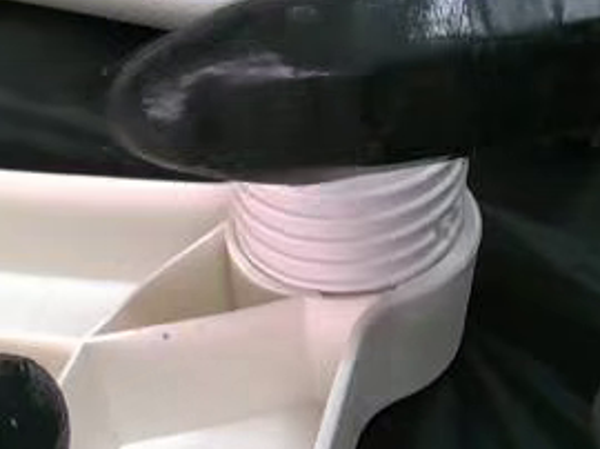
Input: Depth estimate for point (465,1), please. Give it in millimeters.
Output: 106 mm
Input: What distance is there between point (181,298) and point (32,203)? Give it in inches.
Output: 2.0 in
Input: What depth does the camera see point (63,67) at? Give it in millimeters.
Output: 300 mm
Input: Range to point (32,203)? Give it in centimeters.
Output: 20.4 cm
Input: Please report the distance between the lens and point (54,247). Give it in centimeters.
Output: 20.7 cm
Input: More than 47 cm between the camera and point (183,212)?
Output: no
